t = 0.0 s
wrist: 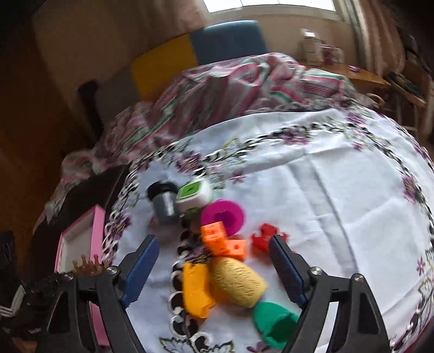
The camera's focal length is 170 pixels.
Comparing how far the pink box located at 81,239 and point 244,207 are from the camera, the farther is the pink box located at 81,239.
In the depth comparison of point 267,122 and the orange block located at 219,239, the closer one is the orange block located at 219,239.
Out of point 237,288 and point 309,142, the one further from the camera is point 309,142.
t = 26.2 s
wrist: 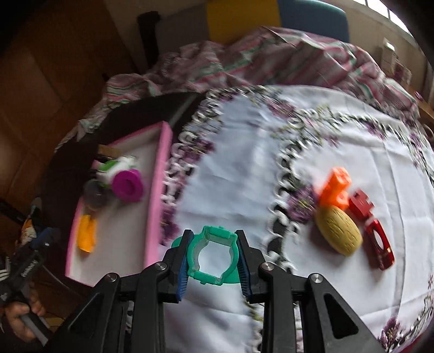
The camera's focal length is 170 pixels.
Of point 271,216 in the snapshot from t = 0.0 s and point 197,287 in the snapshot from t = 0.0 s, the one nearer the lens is point 197,287 in the snapshot from t = 0.0 s.
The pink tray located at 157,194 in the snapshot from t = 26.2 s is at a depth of 8.5 in.
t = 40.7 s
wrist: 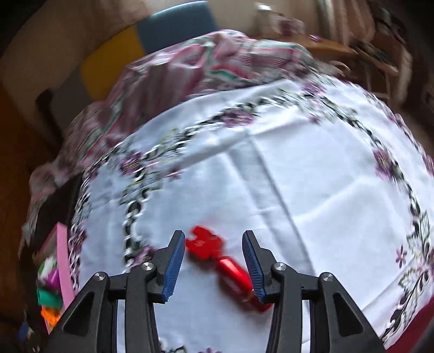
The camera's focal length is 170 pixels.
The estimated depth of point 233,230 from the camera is 7.5 in.
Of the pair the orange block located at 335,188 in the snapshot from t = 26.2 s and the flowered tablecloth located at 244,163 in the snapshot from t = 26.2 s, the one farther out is the flowered tablecloth.
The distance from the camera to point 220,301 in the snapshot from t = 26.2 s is 6.0 in.
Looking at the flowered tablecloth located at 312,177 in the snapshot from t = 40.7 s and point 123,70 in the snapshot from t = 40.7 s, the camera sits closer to the flowered tablecloth located at 312,177 in the snapshot from t = 40.7 s.
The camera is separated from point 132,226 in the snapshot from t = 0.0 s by 11.2 in.
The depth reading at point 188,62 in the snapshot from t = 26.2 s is 21.3 in.
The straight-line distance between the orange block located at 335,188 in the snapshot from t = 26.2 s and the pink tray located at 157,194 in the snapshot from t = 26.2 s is 8.7 in.
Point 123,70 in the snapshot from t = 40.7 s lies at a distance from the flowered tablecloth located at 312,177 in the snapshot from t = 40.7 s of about 31.2 in.
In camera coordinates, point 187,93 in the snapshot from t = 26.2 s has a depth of 17.1 in.
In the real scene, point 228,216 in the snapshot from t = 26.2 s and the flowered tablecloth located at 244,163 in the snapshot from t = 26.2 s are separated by 3.5 in, point to point.
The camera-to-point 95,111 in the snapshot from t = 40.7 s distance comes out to 22.5 in.
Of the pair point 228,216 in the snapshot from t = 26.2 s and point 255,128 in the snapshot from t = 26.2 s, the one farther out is point 255,128 in the snapshot from t = 26.2 s.
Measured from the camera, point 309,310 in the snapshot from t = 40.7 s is 4.5 in away.
